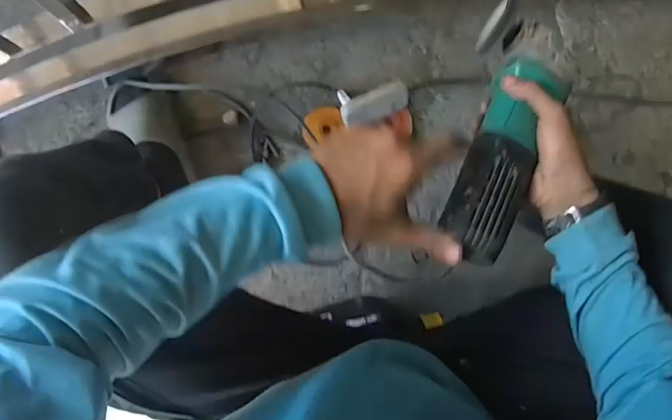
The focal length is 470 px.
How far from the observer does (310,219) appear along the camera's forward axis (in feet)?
1.11

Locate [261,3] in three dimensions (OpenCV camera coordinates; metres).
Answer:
(-0.135, -0.373, 0.780)

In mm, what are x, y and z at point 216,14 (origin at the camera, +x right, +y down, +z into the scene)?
(-225, -366, 804)

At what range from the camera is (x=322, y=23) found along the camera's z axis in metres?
0.80

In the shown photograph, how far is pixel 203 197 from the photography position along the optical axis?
1.069ft

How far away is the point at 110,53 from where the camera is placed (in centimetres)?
118.6

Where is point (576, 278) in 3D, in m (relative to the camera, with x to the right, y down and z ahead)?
(0.208, 0.060, 0.365)

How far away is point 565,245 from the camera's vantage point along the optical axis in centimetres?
37.7

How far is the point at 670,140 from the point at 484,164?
836 mm

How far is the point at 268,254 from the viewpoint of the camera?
0.33 metres

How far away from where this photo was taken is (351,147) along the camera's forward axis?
1.158ft

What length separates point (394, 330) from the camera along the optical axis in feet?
2.28

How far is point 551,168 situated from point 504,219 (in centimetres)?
6.6

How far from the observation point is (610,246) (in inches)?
13.62
